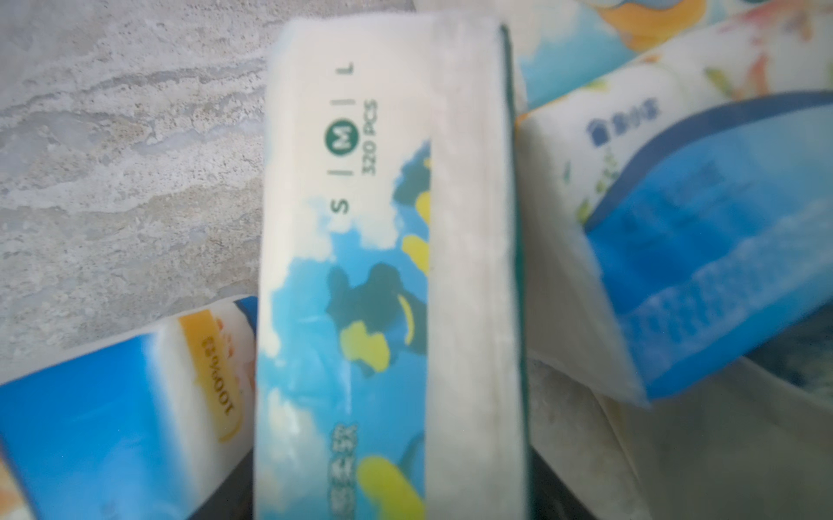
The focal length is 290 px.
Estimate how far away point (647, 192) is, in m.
0.060
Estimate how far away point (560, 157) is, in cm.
6.1
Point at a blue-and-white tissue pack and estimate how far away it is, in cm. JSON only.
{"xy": [128, 419], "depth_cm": 7.2}
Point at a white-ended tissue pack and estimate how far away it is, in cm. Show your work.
Position in the image: (675, 167)
Endpoints: (675, 39), (675, 393)
Apparent span = 393 − 39 = 354 px
Actual span ≈ 7.8 cm
Depth = focal length × actual span ÷ apparent span = 290 × 7.8 ÷ 354 = 6.4 cm
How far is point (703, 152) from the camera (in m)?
0.063
